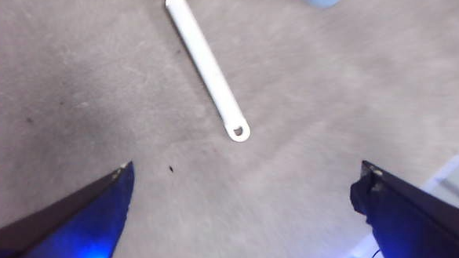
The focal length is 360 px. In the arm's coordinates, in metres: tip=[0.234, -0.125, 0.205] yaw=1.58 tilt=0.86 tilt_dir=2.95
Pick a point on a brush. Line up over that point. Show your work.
Brush: at (198, 51)
Going straight down, the gripper lands at: (193, 246)
Gap right in the picture ≈ -0.009 m
Gap up in the picture ≈ 0.178 m
Picture right, in the arm's axes = (cos(yaw), sin(yaw)) = (cos(1.58), sin(1.58)) = (-0.009, 1.000)
Picture up, in the arm's axes = (-sin(yaw), cos(yaw)) = (-1.000, -0.009)
Move = gap right × picture right + gap up × picture up = -0.009 × (-0.009, 1.000) + 0.178 × (-1.000, -0.009) = (-0.178, -0.011) m
Target = tip + move = (0.234, -0.125) + (-0.178, -0.011) = (0.056, -0.136) m
Distance to move = √((-0.178)² + (-0.011)²) = 0.178 m
Lined up before moving (within 0.02 m)? 0.178 ≥ 0.02, so no
